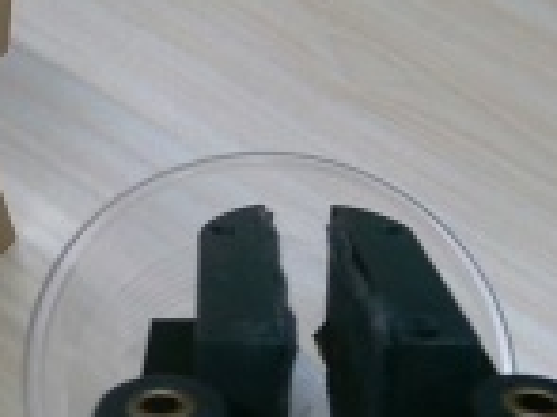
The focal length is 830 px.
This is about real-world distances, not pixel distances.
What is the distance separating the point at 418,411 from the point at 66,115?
0.637 ft

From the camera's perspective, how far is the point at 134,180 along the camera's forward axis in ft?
0.785

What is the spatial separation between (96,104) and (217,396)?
195 millimetres

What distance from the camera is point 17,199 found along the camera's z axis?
0.761 feet

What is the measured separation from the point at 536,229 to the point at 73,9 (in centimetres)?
16.2

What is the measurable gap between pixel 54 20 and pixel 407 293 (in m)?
0.213

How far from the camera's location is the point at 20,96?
250 mm

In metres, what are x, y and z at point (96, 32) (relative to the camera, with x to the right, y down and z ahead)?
(-0.060, -0.057, 0.265)

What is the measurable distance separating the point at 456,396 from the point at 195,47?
0.208m

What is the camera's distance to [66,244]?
0.744ft

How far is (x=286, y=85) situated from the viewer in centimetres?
26.4

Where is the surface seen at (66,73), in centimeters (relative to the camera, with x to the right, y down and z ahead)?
(-6.7, -4.2, 25.6)

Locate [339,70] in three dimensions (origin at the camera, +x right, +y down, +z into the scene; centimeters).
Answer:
(1.9, -4.5, 26.9)

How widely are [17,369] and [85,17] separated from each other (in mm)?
121

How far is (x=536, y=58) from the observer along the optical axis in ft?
0.922

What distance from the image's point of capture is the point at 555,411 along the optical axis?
0.070 meters

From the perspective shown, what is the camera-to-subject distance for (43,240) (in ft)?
0.743

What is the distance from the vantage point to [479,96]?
0.270 meters
